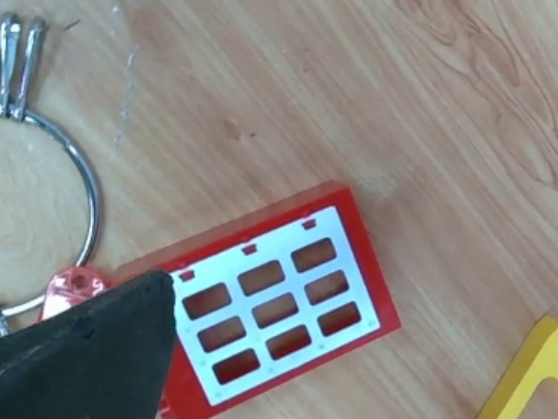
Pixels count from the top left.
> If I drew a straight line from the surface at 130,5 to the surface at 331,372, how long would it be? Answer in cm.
17.7 cm
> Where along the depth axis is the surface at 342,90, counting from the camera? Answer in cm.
28.2 cm
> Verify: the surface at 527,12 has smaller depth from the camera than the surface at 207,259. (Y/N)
N
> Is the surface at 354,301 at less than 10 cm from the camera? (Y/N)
N
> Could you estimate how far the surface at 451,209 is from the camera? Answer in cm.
29.6 cm
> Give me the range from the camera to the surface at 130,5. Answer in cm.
26.7 cm
